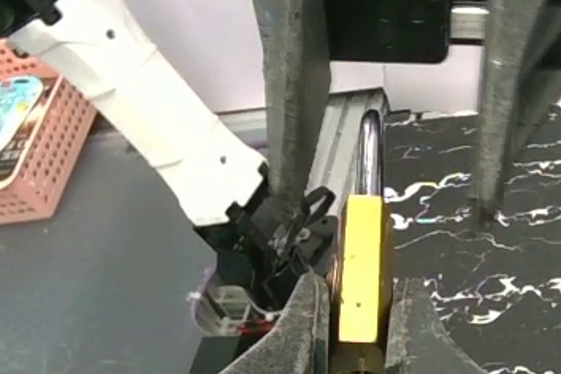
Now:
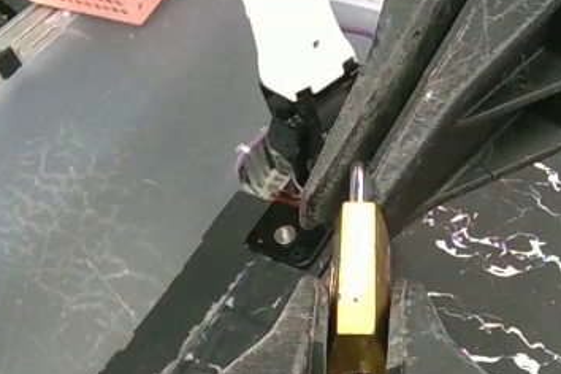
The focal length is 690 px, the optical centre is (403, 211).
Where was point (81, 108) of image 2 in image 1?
[15, 316]
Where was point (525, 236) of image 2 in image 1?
[494, 278]
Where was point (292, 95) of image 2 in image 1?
[223, 216]
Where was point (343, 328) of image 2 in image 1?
moved
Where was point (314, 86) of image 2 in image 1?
[239, 199]
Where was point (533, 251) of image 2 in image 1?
[506, 288]
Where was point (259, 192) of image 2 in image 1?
[222, 332]
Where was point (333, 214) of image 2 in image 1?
moved
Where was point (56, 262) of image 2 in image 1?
out of view
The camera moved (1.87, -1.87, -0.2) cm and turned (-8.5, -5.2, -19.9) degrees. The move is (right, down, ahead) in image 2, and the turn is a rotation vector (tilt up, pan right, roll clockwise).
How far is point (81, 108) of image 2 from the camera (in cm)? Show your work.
In image 1: (15, 316)
Lens distortion: small
Corrected for the turn = (15, 316) rotated by (8.5, 5.2, 19.9) degrees = (97, 91)
Disparity in y = 91 - 108 = -17 px
Pixels from centre = 91 - 211 = -120 px
Depth = (focal length * move down - pixels from centre * move ahead) / disparity = (690 * (-1.87) - (-120) * (-0.2)) / (-17) = (-1290.3 - 24) / (-17) = -1314.3 / (-17) = 77.3 cm
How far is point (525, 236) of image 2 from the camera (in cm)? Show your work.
In image 1: (494, 278)
Lens distortion: small
Corrected for the turn = (494, 278) rotated by (8.5, 5.2, 19.9) degrees = (546, 216)
Disparity in x = 546 - 525 = 21 px
Pixels from centre = 546 - 403 = 143 px
Depth = (focal length * move right - pixels from centre * move ahead) / disparity = (690 * 1.87 - 143 * (-0.2)) / 21 = (1290.3 - (-28.6)) / 21 = 1318.9 / 21 = 62.8 cm
